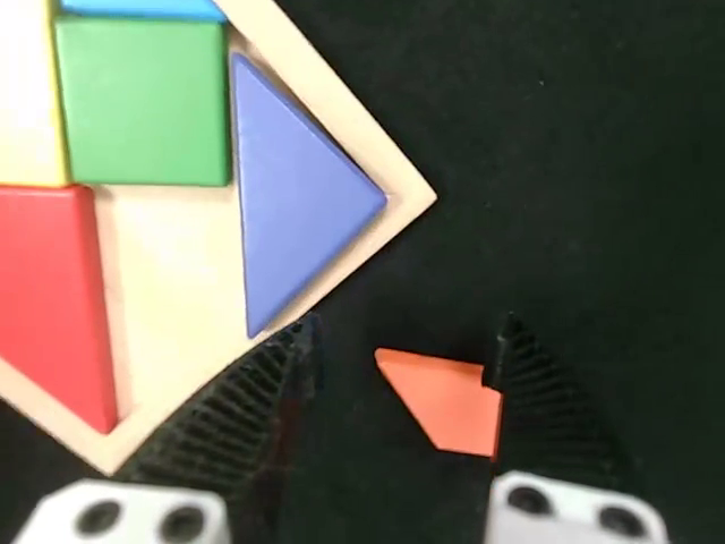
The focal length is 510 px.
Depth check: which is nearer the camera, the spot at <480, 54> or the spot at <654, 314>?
the spot at <480, 54>
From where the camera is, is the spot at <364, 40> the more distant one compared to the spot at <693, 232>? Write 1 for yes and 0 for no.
0
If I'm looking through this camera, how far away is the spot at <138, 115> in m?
0.121 metres
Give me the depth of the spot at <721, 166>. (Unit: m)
0.135 metres
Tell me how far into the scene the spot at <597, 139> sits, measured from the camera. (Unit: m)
0.131 metres
